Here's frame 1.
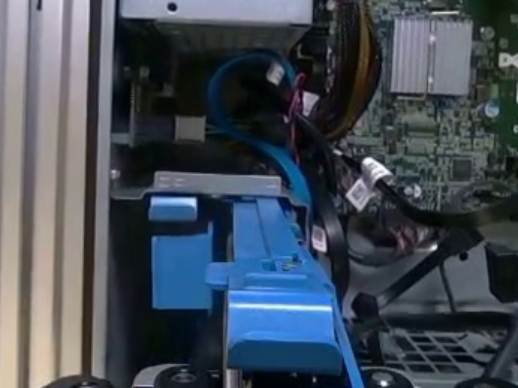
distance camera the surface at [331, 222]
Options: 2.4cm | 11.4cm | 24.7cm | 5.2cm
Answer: 24.7cm
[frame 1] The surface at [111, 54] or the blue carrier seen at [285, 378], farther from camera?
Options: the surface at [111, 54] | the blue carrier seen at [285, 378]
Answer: the surface at [111, 54]
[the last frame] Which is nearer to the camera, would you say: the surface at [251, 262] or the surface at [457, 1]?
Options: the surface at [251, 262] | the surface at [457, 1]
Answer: the surface at [251, 262]
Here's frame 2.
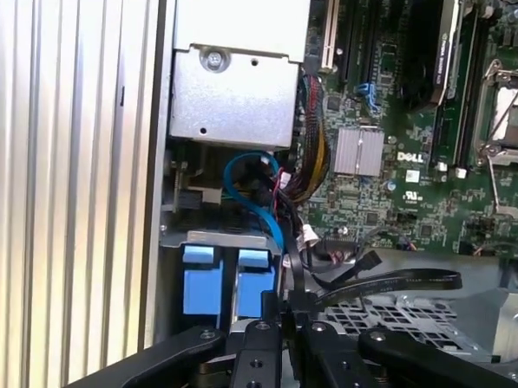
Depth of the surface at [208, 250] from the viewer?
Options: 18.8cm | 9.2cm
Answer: 18.8cm
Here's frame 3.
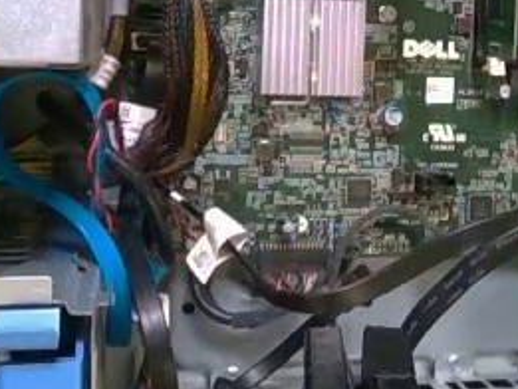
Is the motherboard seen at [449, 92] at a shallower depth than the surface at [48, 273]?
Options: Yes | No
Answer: No
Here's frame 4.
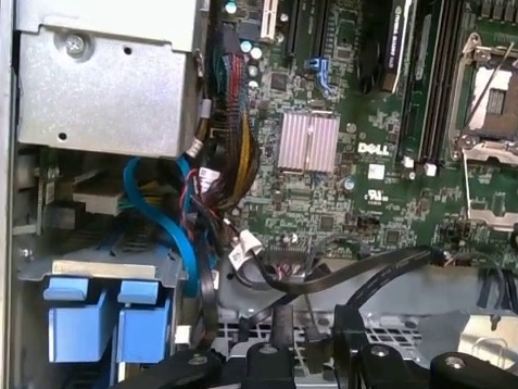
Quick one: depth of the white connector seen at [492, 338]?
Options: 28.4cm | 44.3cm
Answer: 28.4cm
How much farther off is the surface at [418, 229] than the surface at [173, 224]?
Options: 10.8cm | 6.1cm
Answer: 10.8cm
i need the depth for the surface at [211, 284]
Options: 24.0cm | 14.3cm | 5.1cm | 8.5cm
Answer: 24.0cm
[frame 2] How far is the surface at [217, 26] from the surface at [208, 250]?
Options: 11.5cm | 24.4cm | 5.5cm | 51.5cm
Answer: 11.5cm
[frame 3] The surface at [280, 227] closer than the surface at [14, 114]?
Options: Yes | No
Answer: No
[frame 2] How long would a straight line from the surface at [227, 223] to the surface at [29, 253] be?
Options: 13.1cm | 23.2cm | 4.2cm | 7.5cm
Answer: 23.2cm
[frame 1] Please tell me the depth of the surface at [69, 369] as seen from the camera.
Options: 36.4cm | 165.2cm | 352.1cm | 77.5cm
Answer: 36.4cm
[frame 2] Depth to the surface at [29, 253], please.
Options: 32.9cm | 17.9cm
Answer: 32.9cm
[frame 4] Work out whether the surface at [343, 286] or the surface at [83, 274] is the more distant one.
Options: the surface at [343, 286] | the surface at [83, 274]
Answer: the surface at [343, 286]
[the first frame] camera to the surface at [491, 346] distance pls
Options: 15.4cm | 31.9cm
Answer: 31.9cm
